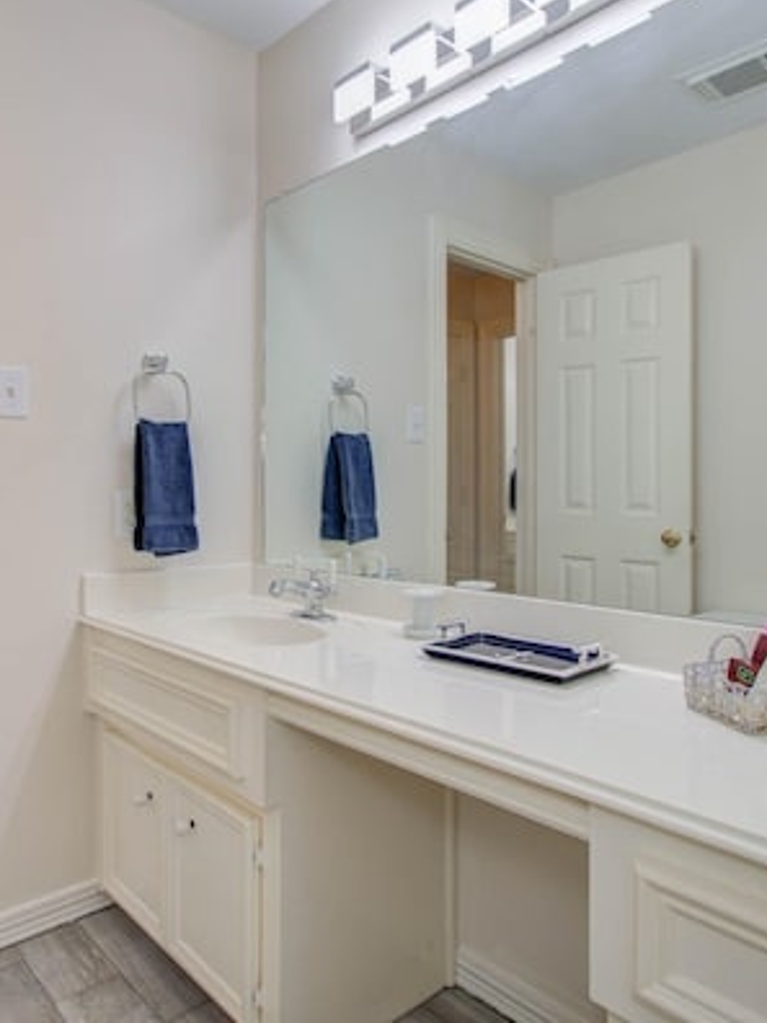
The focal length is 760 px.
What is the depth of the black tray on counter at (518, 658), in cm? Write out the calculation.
Endpoints: (424, 647), (609, 669)
Actual size: about 32.4 cm
Size in the image = sqrt((609 - 424)^2 + (669 - 647)^2) = 186 px
Depth = focal length * actual size / size in the image = 760 * 32.4 / 186 = 132.4 cm
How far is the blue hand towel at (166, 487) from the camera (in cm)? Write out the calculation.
Endpoints: (166, 420), (166, 556)
Actual size: about 34.2 cm
Size in the image = 556 - 420 = 136 px
Depth = focal length * actual size / size in the image = 760 * 34.2 / 136 = 191.1 cm
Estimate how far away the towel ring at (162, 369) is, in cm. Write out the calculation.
Endpoints: (145, 353), (144, 417)
Actual size: about 16.6 cm
Size in the image = sqrt((145 - 144)^2 + (417 - 353)^2) = 64 px
Depth = focal length * actual size / size in the image = 760 * 16.6 / 64 = 197.1 cm
